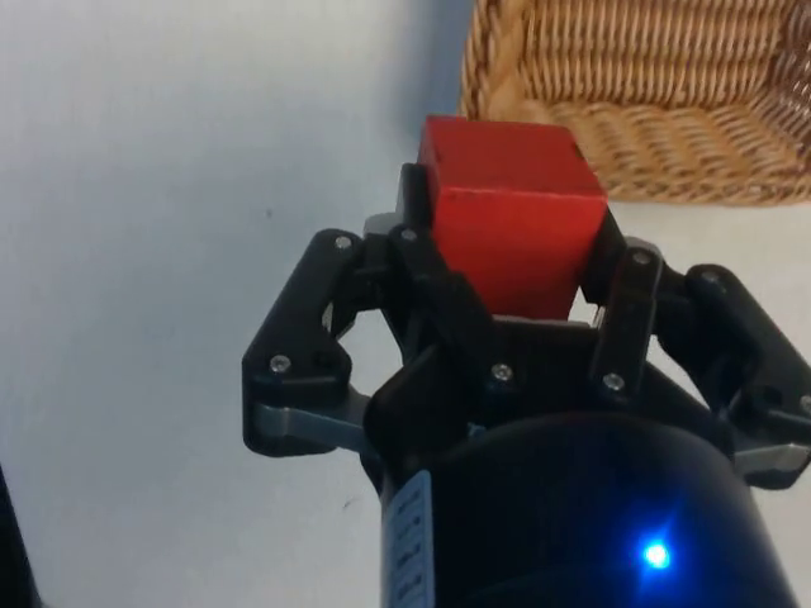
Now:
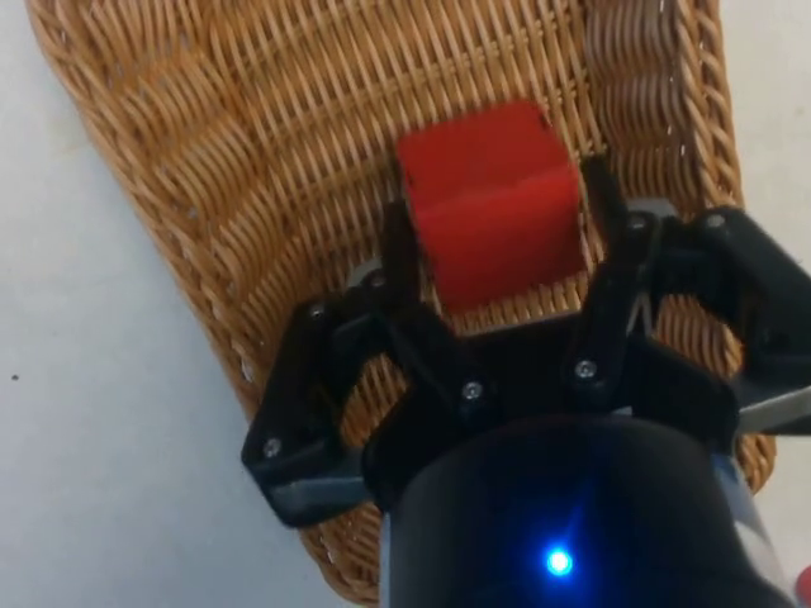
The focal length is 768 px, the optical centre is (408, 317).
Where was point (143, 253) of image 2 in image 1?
out of view
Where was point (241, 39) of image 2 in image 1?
out of view
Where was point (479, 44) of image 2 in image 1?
out of view
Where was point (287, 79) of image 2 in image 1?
out of view
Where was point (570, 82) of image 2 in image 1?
out of view
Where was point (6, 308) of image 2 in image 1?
out of view
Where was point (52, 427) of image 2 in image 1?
out of view
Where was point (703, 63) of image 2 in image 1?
out of view
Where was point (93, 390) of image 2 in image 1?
out of view
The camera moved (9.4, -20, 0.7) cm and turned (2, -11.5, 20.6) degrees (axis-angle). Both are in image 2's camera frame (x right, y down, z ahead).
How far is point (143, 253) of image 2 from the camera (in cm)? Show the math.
In image 1: out of view, so can't triangulate
Depth ≈ 31.9 cm
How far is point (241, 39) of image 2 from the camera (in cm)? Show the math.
In image 1: out of view, so can't triangulate
Depth ≈ 27.1 cm
